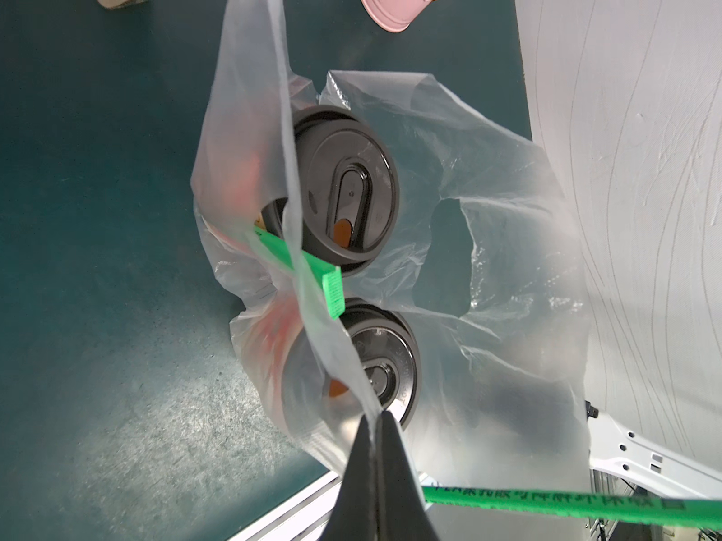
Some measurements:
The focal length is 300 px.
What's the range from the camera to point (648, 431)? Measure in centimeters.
56.9

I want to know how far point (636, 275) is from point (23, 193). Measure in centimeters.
80.2

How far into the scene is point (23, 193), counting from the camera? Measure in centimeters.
22.8

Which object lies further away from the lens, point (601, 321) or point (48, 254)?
point (601, 321)

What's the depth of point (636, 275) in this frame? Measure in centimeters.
52.6

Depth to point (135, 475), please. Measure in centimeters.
26.4

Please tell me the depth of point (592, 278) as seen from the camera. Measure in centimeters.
58.6

